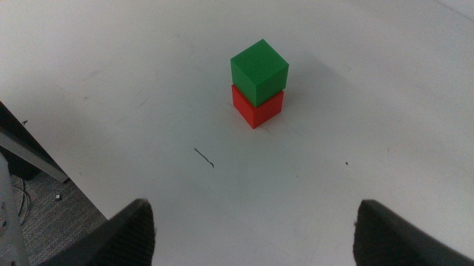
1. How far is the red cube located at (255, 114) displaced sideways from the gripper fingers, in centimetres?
Roughly 1.8 centimetres to the right.
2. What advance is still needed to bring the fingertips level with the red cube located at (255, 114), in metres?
Something like 0.315 metres.
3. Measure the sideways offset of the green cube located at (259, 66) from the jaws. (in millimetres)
19 millimetres to the right, approximately.
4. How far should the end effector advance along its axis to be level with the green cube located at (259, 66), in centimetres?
28.8 centimetres or so.
